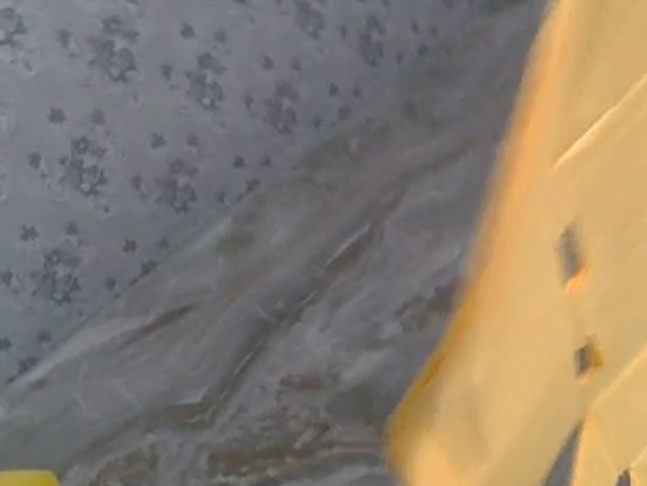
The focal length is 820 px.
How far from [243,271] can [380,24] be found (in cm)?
28.0

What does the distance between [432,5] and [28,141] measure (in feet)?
1.371

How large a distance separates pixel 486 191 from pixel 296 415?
232mm

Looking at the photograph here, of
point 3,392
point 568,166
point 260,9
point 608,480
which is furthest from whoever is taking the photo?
point 260,9

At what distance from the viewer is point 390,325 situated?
0.566 metres

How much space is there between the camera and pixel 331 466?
50.2 cm

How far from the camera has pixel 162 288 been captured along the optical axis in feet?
2.113

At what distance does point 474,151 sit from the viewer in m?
0.673

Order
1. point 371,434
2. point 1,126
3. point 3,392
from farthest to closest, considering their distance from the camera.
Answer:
point 3,392 > point 1,126 > point 371,434

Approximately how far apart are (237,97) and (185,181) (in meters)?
0.080

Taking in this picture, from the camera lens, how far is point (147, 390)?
1.890 ft

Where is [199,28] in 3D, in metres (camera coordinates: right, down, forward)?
(-0.093, -0.163, 0.626)

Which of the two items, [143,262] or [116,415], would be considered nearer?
[116,415]

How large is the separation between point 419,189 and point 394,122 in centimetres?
9.4

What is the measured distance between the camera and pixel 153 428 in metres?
0.553

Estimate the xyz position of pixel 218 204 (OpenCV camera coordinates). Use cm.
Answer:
(-8.7, -3.3, 70.5)

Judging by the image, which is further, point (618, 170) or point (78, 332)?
point (78, 332)

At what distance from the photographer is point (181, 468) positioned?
52.7cm

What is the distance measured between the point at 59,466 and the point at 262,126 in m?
0.313

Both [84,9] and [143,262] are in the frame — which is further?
[143,262]

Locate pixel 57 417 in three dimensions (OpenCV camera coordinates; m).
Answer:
(-0.180, 0.118, 0.578)

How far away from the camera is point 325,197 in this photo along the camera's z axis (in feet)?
2.212

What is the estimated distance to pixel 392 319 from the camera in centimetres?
57.0
